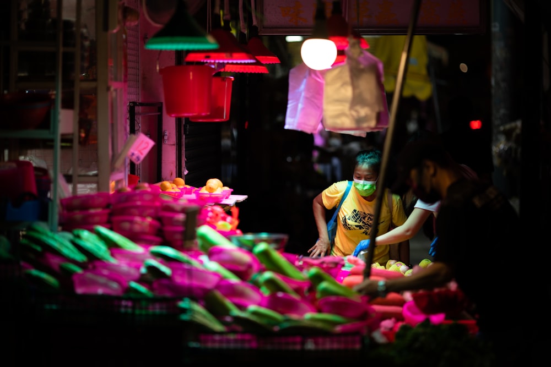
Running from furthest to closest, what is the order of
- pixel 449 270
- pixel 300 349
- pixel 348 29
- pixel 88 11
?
1. pixel 88 11
2. pixel 348 29
3. pixel 449 270
4. pixel 300 349

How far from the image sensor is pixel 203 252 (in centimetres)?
343

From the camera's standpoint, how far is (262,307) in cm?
293

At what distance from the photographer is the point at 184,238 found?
10.8ft

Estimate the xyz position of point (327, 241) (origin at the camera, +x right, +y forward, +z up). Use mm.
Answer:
(457, 5793, -512)

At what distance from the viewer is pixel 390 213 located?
560 cm

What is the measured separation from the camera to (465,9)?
19.5 ft

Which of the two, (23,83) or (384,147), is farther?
(23,83)

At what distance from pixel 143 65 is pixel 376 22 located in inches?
87.0

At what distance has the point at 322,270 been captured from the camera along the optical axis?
3768 millimetres

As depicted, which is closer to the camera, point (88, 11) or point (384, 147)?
point (384, 147)

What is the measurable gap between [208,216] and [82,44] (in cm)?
155

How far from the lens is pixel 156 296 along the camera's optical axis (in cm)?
295

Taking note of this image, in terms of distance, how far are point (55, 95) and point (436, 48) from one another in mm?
11843

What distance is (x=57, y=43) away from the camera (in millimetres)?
3914

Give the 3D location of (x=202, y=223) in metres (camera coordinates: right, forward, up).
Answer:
(-0.43, 3.87, -0.23)

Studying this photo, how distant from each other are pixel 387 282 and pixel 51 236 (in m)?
1.71

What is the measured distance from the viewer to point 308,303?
9.88 ft

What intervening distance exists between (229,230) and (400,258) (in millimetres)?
2143

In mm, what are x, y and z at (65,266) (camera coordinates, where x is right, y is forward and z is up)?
(-1003, 3150, -397)

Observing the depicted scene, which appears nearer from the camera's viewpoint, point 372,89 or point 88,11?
point 372,89

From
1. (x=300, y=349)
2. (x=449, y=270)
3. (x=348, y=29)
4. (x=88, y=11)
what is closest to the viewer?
(x=300, y=349)

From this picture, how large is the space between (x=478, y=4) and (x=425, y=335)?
3892 mm
